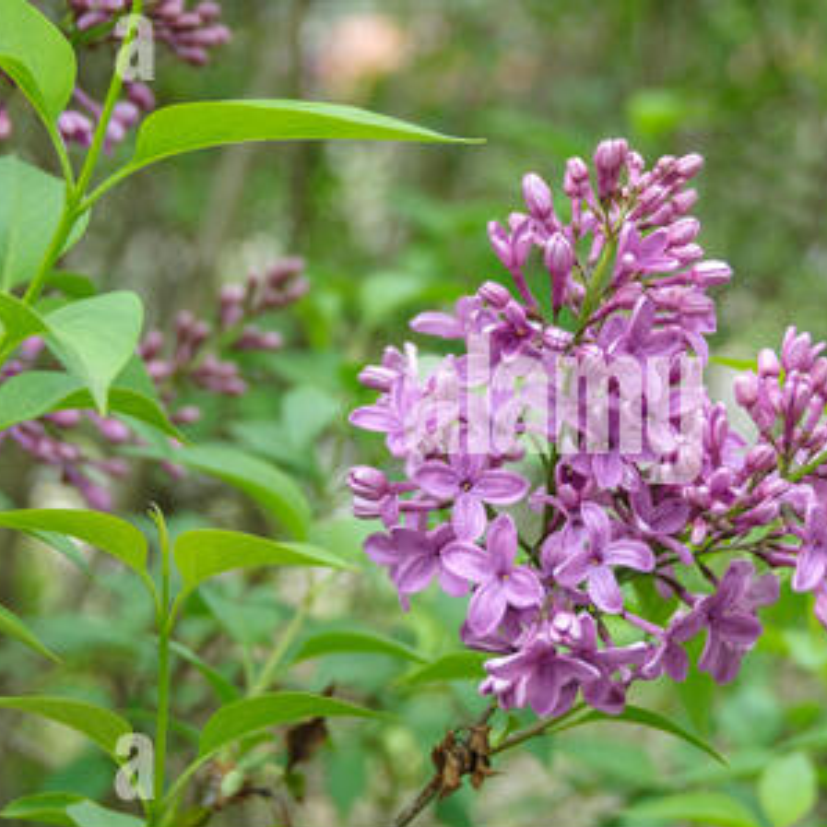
Input: What depth does the camera see the green leaf near <264, 128> at (centimeters)? Round it. Tell me briefly.
Output: I'd say 39 cm.
Input: What's the straight distance from the green leaf near <264, 128> over to point <643, 369> (centimeters)? Round it. Tell me briefly.
Output: Best guess: 9 cm.
Input: Checking: how far is point <643, 369> from my camera right now (centimeters)? Round it. Tell me briefly.
Output: About 40 cm.
Input: Does point <703, 443> fall at a range of less than 28 cm from the camera? Write 1 for yes and 0 for no.
Output: 0
Input: What's the depth of point <701, 515> in this frame (centimeters)? Round it. Tell me briefly.
Output: Depth: 40 cm.
